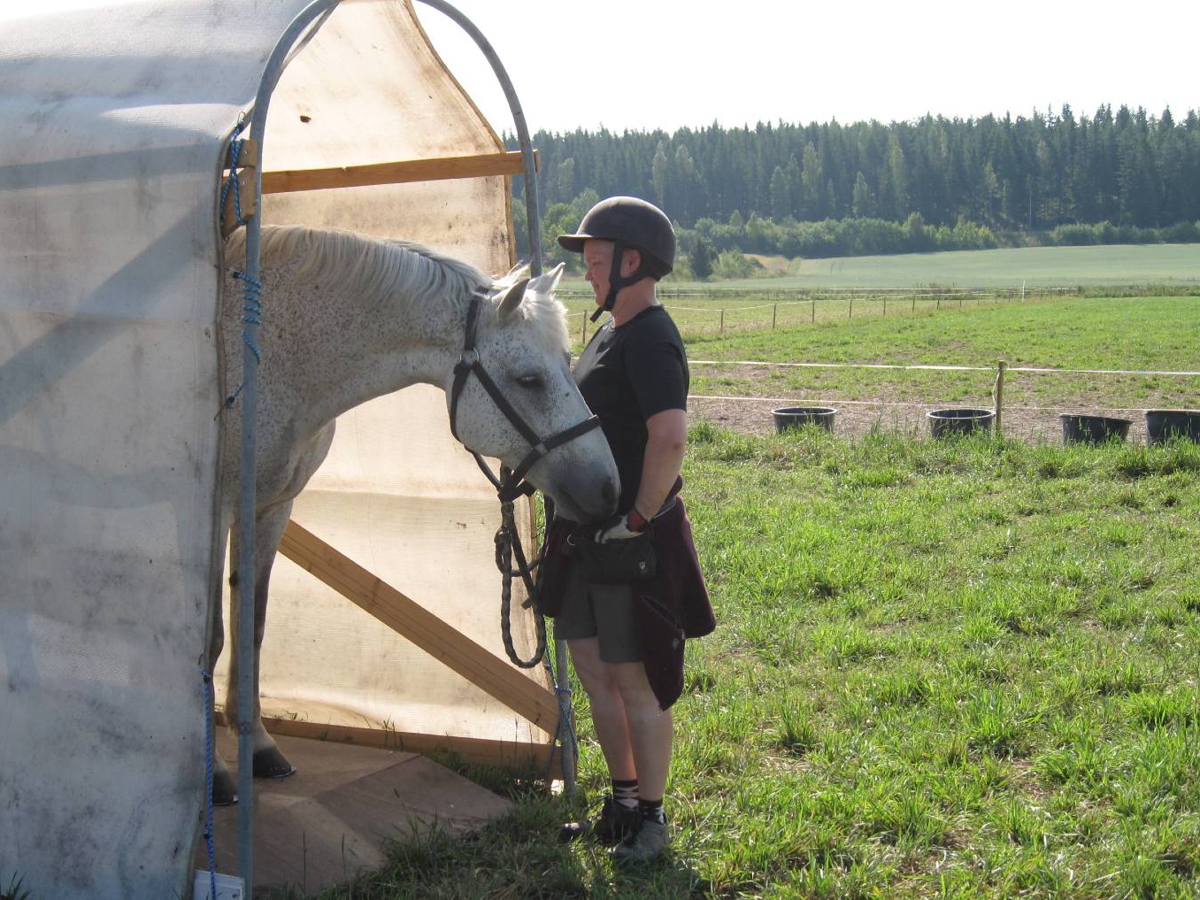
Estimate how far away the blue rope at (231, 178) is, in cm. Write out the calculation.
Edges: (233, 127), (233, 231)
Actual span ≈ 26.5 cm
Apparent span = 231 - 127 = 104 px
Focal length ≈ 1100 px
Depth = focal length · actual span / apparent span = 1100 · 26.5 / 104 = 280.3 cm
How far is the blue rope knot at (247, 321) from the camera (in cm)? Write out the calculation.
Edges: (244, 272), (260, 363)
Actual span ≈ 24.5 cm
Apparent span = √((260 - 244)² + (363 - 272)²) = 92 px
Depth = focal length · actual span / apparent span = 1100 · 24.5 / 92 = 292.9 cm
